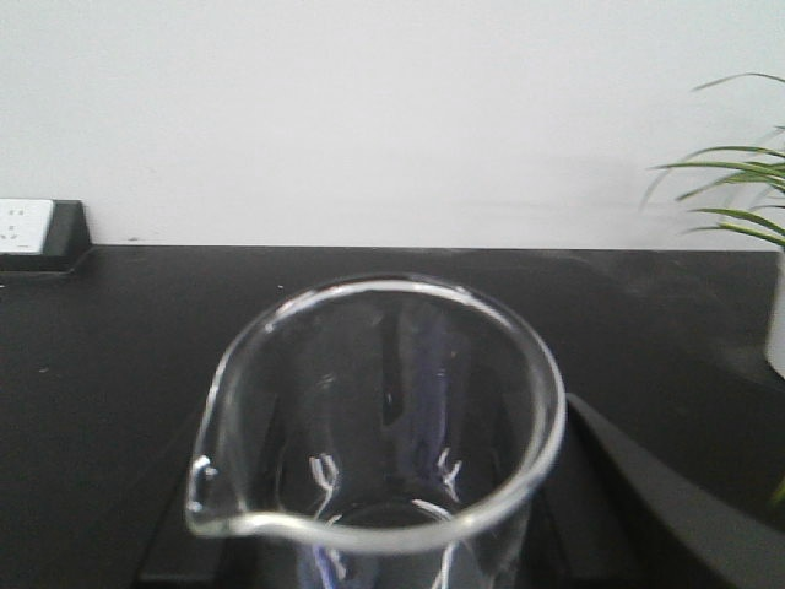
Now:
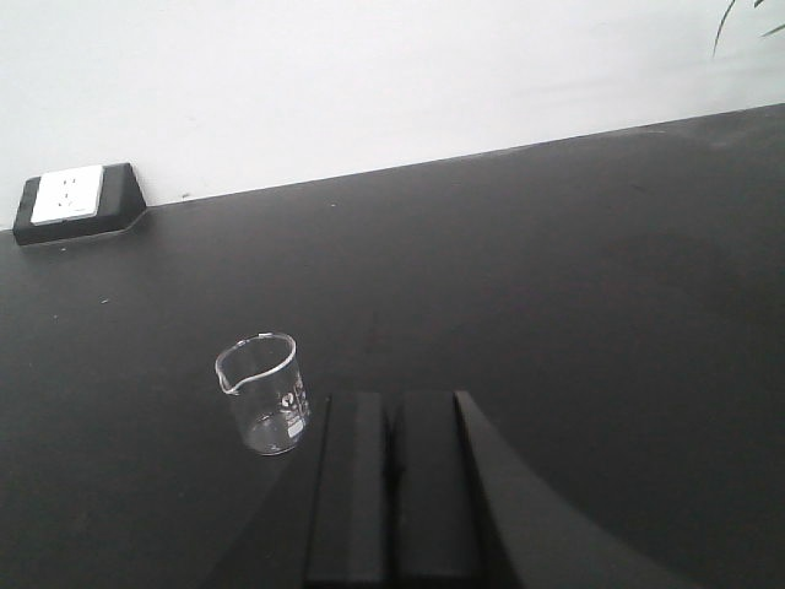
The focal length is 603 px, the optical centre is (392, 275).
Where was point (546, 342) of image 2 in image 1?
hidden
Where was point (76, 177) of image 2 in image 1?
[24, 209]
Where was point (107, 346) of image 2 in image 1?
[45, 429]
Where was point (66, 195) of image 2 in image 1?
[11, 227]
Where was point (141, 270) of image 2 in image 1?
[83, 332]
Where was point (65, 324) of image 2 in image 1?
[2, 390]
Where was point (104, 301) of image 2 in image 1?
[44, 366]
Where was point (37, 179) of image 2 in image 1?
out of view
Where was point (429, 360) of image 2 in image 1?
hidden
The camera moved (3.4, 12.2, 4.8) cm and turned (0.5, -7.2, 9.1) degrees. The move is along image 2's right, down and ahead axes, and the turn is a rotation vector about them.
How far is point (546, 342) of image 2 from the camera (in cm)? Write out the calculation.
Match in image 1: hidden, so can't triangulate
Estimated depth ≈ 42.0 cm
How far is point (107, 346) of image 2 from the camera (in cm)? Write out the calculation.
Match in image 1: (45, 429)
Lens distortion: small
Corrected for the turn = (45, 429) rotated by (-0.5, 7.2, -9.1) degrees = (165, 470)
Disparity in y = 470 - 346 = 124 px
Pixels from centre = 470 - 275 = 195 px
Depth = (focal length * move down - pixels from centre * move ahead) / disparity = (603 * 12.2 - 195 * 4.8) / 124 = (7356.6 - 936) / 124 = 6420.6 / 124 = 51.8 cm
